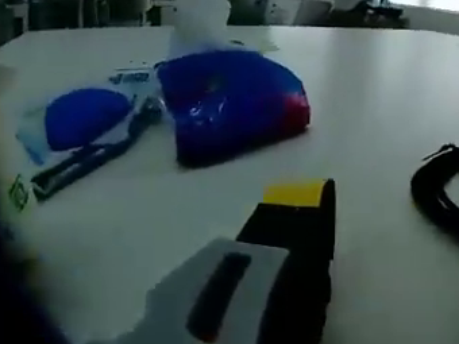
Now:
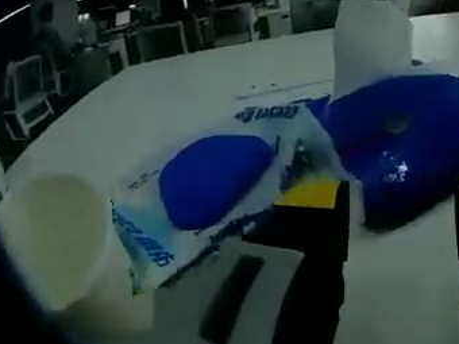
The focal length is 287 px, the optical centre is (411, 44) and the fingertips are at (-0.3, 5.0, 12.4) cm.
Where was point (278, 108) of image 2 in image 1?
[140, 74]
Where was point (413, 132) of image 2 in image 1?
[222, 93]
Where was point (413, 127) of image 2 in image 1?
[223, 89]
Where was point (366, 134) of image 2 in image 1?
[188, 90]
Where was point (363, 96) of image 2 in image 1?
[191, 60]
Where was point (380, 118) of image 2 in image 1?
[200, 79]
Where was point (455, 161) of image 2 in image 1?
[254, 123]
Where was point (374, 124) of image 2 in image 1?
[195, 83]
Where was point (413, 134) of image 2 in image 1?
[221, 94]
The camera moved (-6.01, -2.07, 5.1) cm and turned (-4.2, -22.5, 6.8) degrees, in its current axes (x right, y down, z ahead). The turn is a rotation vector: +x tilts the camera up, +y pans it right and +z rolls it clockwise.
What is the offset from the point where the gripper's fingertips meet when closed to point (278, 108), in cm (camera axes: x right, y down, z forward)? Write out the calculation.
Same point in image 1: (140, 74)
Lens distortion: too large to triangulate
Depth by eye ~ 24.8 cm
Right of the camera ~ -12.7 cm
Down from the camera ~ 6.1 cm
Offset = (right, down, depth) - fingertips = (-12.7, 6.1, 24.8) - (-0.3, 5.0, 12.4) = (-12.4, 1.1, 12.4) cm
Between the fingers? no
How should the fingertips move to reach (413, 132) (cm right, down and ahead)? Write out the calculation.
Same point in image 1: (222, 93)
Lens distortion: too large to triangulate
Depth by eye ~ 18.0 cm
Right of the camera ~ 0.2 cm
Down from the camera ~ 5.7 cm
Offset = (right, down, depth) - fingertips = (0.2, 5.7, 18.0) - (-0.3, 5.0, 12.4) = (0.5, 0.7, 5.6) cm
Between the fingers? no
